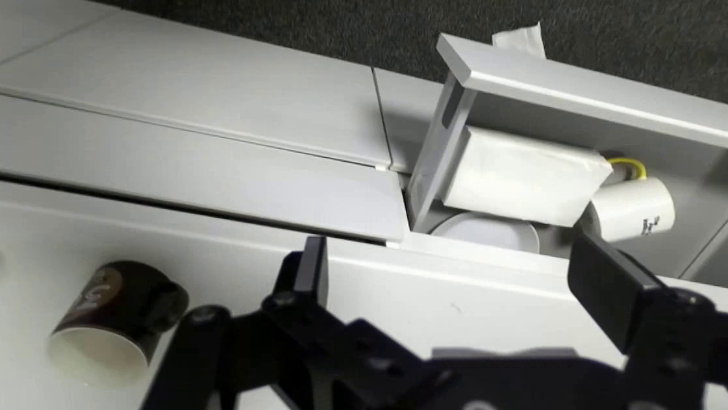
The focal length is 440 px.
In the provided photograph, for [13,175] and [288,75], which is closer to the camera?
[13,175]

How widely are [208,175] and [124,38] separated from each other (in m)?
0.517

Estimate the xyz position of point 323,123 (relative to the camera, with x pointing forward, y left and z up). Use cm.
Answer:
(76.0, 7.0, 14.1)

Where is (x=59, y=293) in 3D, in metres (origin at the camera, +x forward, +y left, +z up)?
(0.477, 0.328, -0.095)

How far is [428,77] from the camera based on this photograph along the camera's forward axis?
4.226ft

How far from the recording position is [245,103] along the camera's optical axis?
29.64 inches

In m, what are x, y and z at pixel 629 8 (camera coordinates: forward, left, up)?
(1.203, -0.719, 0.534)

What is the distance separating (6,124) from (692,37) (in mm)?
1585

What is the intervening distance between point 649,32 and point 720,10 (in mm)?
187

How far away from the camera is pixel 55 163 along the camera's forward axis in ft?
1.635

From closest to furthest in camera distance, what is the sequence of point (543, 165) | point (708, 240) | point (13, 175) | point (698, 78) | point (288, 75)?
point (13, 175) → point (543, 165) → point (708, 240) → point (288, 75) → point (698, 78)

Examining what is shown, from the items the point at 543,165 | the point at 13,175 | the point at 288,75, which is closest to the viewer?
the point at 13,175

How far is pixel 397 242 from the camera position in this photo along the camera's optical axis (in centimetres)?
55.0

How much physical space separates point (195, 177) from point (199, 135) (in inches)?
4.25

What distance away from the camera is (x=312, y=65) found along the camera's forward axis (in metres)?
1.018

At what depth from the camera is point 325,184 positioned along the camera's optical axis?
60.8 cm

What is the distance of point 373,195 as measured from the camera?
2.003 ft

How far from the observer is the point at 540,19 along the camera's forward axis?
1.210 m

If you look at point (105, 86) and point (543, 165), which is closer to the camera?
point (543, 165)

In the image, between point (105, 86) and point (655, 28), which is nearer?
point (105, 86)

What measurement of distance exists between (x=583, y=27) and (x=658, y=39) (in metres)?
0.227

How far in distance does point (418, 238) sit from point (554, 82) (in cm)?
24.0

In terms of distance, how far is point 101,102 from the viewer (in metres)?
0.636
